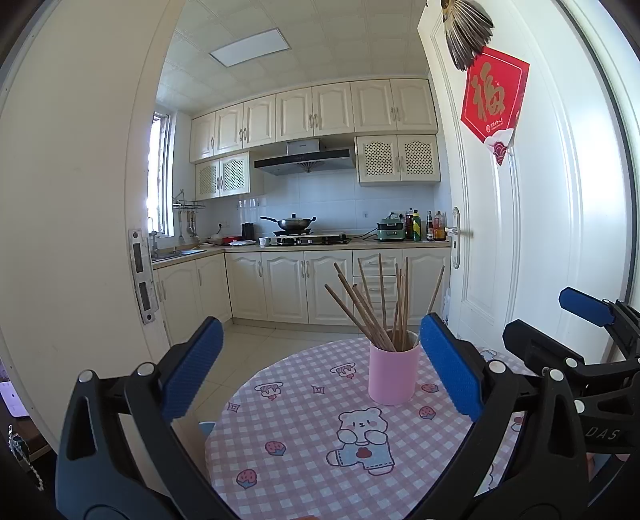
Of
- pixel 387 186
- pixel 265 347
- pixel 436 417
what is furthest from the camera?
pixel 387 186

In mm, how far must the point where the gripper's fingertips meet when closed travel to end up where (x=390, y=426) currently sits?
290

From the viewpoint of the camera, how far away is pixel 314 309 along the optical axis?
2119mm

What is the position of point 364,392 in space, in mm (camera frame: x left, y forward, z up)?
(-74, 372, -254)

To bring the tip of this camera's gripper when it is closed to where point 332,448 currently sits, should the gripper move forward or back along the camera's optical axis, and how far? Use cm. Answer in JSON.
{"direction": "forward", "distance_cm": 11.8}

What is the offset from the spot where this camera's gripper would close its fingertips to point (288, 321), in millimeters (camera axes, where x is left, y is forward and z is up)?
(306, 2053, -654)

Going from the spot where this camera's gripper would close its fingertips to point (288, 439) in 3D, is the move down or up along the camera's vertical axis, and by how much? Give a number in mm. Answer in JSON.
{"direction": "down", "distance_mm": 237}

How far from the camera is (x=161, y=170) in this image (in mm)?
2122

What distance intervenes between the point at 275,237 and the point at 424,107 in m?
1.867

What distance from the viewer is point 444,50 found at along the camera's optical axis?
69.2 cm

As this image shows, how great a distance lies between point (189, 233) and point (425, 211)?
98.40 inches

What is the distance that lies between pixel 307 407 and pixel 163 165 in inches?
105.71

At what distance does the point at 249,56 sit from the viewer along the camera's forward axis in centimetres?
146.2

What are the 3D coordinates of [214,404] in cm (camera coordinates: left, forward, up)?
(62.3, 111.9, -91.7)

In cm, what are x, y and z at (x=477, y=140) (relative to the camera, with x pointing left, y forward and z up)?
(-52.7, 66.3, 36.2)

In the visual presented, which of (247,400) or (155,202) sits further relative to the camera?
(155,202)

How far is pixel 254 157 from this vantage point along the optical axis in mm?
2399

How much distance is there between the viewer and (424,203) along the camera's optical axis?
229.0 cm

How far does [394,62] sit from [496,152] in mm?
1719

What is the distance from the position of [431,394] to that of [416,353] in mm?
105

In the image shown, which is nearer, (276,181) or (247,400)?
(247,400)

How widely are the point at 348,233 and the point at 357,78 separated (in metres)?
1.560

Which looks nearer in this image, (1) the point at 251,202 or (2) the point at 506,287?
(2) the point at 506,287

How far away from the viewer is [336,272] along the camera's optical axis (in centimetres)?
203.0

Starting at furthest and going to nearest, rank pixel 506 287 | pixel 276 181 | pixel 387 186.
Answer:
pixel 276 181, pixel 387 186, pixel 506 287

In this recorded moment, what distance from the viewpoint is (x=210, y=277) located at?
6.584 feet

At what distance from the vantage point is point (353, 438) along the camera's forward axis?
0.265m
